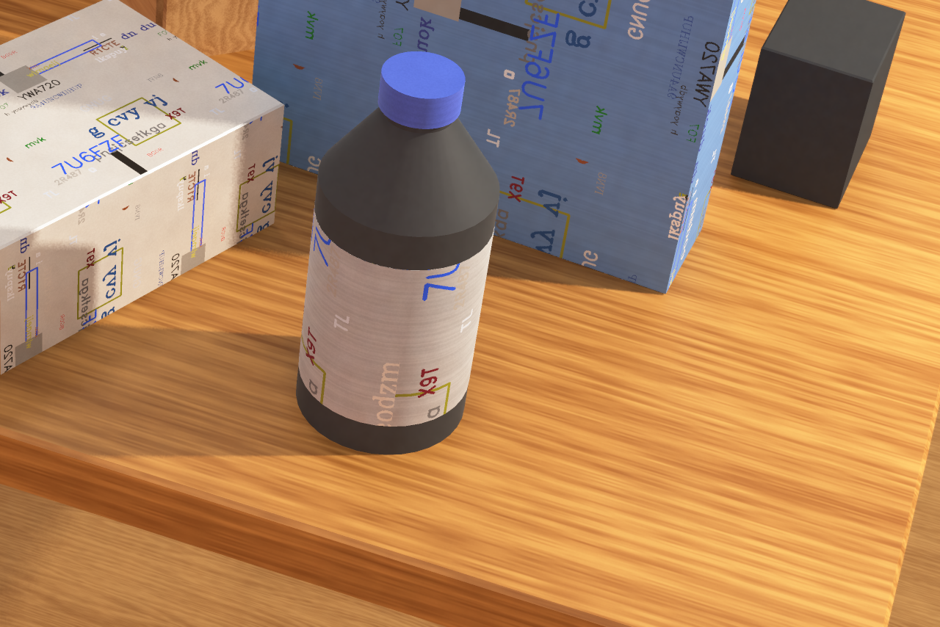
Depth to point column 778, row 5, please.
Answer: 118.3 cm
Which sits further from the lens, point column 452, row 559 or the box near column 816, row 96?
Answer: The box near column 816, row 96
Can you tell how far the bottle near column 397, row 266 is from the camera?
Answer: 82.7 cm
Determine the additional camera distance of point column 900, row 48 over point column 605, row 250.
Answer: 18.3 cm
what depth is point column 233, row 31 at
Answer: 108.0 cm
